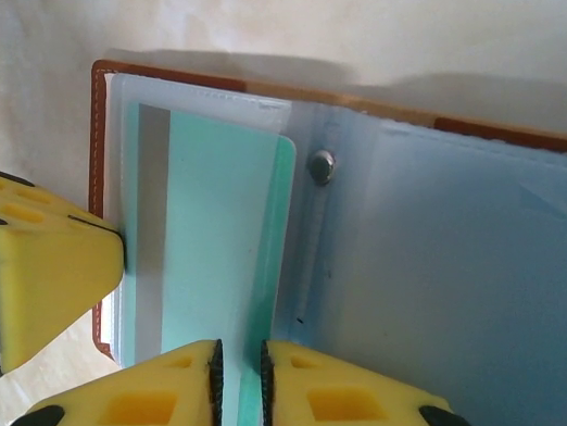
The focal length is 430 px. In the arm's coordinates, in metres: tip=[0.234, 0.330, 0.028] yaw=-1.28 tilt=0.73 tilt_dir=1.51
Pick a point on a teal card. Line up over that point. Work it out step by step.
Teal card: pixel (208, 197)
Going straight down, the gripper lands at: (252, 354)
Gap right in the picture: about -0.013 m
Gap up in the picture: about 0.034 m
Picture right, in the arm's axes = (cos(yaw), sin(yaw)) = (cos(-1.28), sin(-1.28)) = (0.287, -0.958)
Picture up, in the arm's axes = (-sin(yaw), cos(yaw)) = (0.958, 0.287)
Move = gap right * picture right + gap up * picture up = -0.013 * (0.287, -0.958) + 0.034 * (0.958, 0.287) = (0.029, 0.022) m
New position = tip + move = (0.234, 0.330) + (0.029, 0.022) = (0.263, 0.352) m
Length of the move = sqrt(0.029^2 + 0.022^2) = 0.036 m
Already lined up (within 0.02 m)? 0.036 >= 0.02, so no
